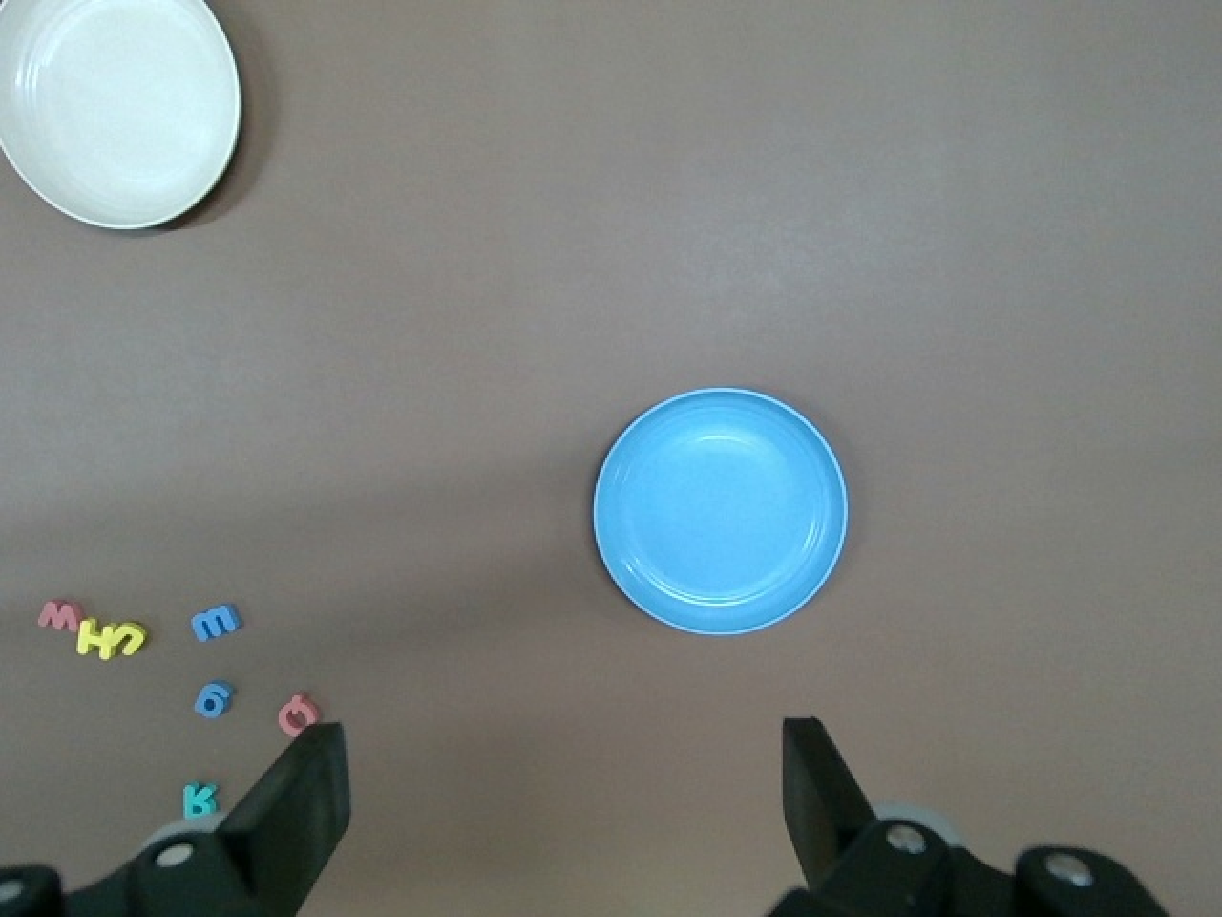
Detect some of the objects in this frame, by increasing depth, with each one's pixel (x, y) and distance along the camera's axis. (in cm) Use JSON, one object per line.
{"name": "white plate", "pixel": [117, 113], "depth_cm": 57.3}
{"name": "blue plate", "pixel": [720, 511], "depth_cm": 59.8}
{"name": "blue letter", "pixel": [216, 621], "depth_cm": 63.2}
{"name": "red letter", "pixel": [60, 616], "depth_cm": 63.8}
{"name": "blue letter", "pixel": [214, 698], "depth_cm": 64.3}

